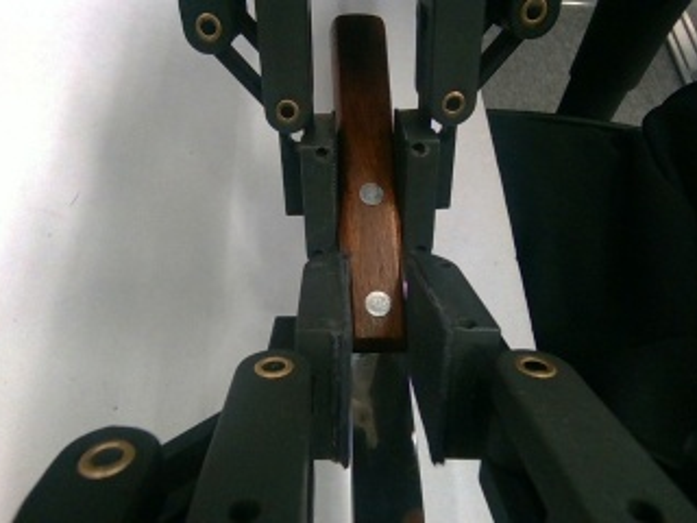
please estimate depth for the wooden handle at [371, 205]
The depth is 98 mm.
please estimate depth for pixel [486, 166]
The depth is 179 mm.
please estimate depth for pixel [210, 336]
The depth is 147 mm.
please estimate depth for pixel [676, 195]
The depth is 249 mm.
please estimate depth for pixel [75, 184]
The depth is 163 mm.
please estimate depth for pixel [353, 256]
The depth is 95 mm.
